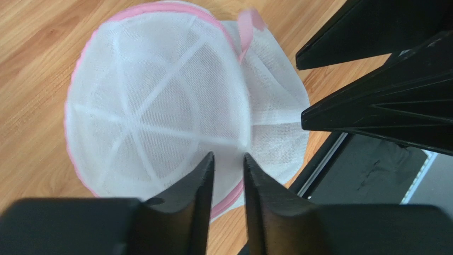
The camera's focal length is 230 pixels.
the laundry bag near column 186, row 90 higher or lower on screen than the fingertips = higher
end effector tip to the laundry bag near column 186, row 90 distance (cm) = 5.1
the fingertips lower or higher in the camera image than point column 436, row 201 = higher
